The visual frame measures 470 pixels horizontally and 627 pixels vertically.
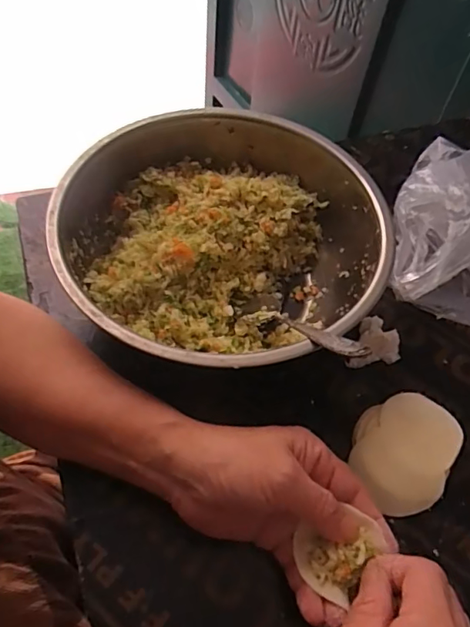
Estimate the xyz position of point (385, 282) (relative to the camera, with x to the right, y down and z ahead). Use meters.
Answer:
(0.104, -0.022, 0.346)

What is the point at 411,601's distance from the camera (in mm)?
241

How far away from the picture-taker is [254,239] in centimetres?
42.1

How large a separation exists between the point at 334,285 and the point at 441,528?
0.660 ft

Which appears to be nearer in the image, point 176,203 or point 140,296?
point 140,296

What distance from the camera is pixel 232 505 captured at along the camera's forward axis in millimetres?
284

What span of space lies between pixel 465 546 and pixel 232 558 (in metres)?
0.16

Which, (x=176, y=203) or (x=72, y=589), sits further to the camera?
(x=176, y=203)

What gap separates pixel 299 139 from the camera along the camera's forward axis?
0.44m

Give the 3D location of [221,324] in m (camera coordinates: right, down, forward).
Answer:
(-0.011, 0.009, 0.404)

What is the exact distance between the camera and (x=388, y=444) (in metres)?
0.35

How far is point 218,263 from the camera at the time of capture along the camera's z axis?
16.26 inches

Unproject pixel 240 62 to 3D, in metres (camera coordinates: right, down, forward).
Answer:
(0.011, -0.563, 1.121)

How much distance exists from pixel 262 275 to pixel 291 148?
120mm

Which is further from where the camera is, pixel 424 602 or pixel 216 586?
pixel 216 586

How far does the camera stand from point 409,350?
0.41m

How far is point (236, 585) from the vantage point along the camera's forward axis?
0.31 meters

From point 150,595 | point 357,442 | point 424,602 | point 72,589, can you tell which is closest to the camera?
point 424,602

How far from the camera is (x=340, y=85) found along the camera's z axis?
0.84 m

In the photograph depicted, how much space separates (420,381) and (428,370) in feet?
0.05

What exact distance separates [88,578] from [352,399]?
8.68 inches

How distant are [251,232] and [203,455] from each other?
0.20m

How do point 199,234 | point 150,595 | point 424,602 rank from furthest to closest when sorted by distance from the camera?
point 199,234 → point 150,595 → point 424,602
